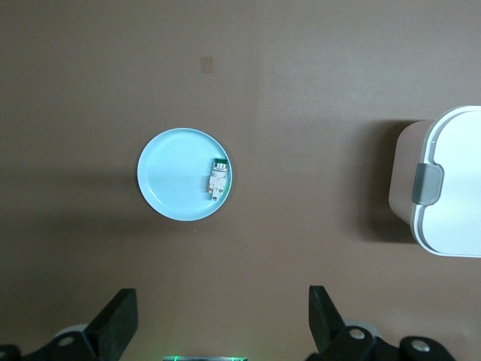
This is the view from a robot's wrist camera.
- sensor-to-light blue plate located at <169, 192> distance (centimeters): 59
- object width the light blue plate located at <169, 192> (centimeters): 19
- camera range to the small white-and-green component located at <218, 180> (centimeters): 55
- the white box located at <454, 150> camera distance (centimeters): 43
